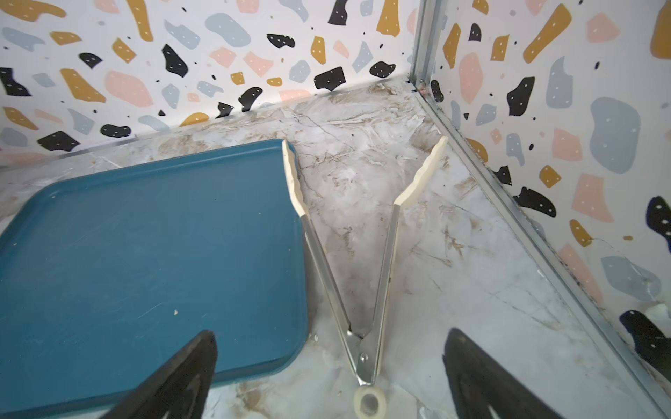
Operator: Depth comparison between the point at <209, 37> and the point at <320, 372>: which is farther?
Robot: The point at <209, 37>.
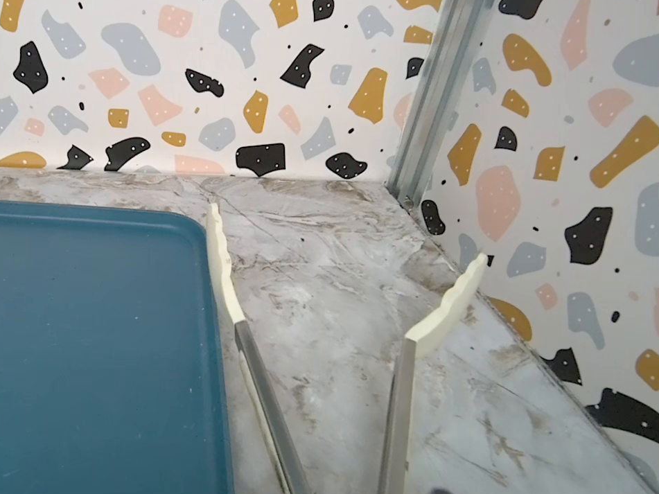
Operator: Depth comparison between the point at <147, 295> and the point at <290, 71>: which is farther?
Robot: The point at <290, 71>.
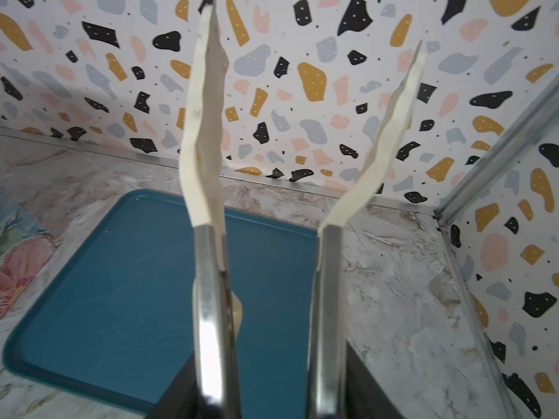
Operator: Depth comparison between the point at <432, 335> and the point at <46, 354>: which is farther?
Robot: The point at <432, 335>.
